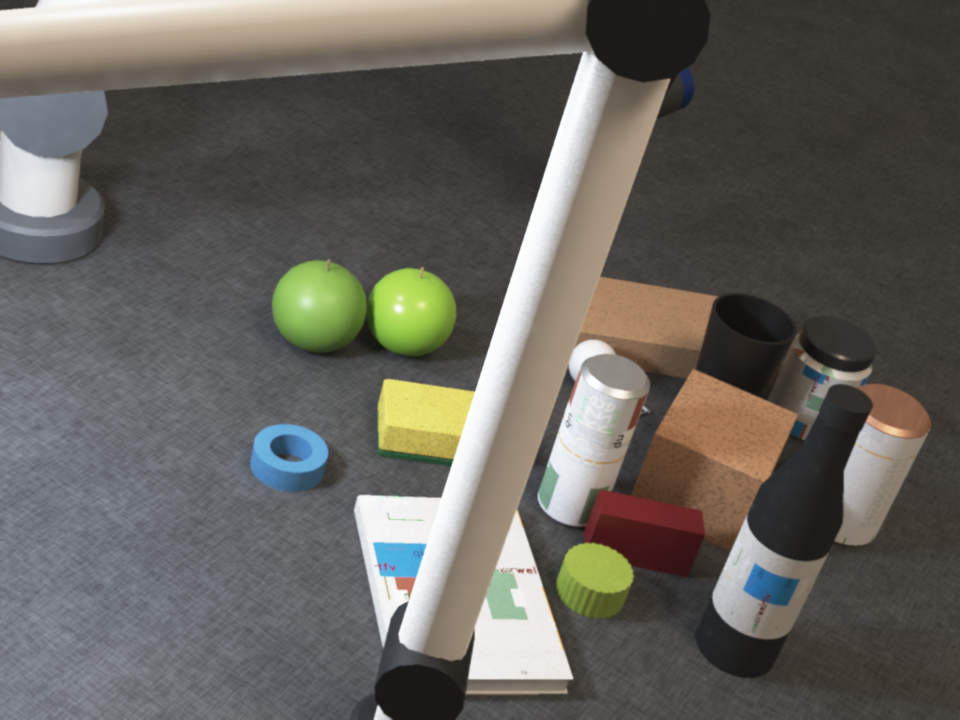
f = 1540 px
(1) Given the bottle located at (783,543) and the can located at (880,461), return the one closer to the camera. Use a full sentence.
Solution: The nearer to the camera, of the bottle located at (783,543) and the can located at (880,461), is the bottle.
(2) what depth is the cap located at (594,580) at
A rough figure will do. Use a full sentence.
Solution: The camera sees the cap located at (594,580) at a depth of 110 cm.
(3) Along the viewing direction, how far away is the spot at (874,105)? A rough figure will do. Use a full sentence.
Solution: In this image, the depth of the spot at (874,105) is roughly 203 cm.
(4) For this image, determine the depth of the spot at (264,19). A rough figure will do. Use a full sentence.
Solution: The spot at (264,19) sits 68 cm from the camera.
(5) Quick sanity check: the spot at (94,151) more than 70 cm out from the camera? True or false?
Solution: true
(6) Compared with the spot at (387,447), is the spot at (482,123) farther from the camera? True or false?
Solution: true
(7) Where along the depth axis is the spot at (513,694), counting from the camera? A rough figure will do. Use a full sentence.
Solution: The z-distance from the camera to the spot at (513,694) is 103 cm.
